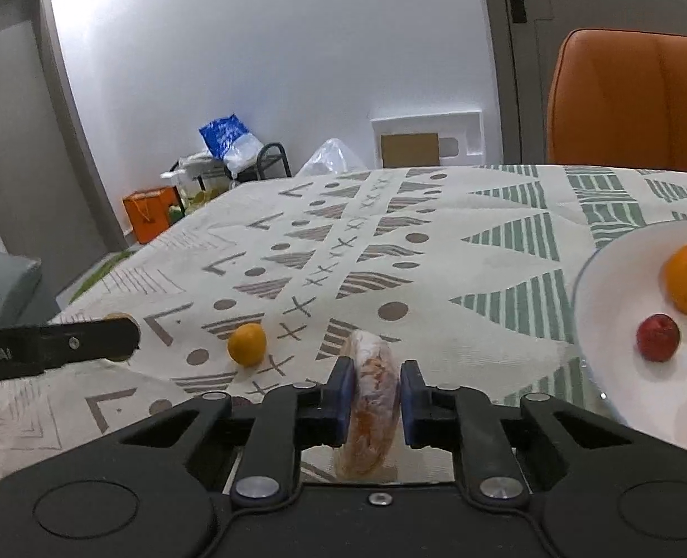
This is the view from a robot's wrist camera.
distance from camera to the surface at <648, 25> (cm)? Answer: 98.6cm
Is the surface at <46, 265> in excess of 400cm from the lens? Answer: No
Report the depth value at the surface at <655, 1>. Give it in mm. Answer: 920mm
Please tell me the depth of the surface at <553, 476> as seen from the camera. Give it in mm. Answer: 63mm
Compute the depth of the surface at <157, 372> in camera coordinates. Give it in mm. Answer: 264mm
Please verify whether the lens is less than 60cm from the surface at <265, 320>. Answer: Yes
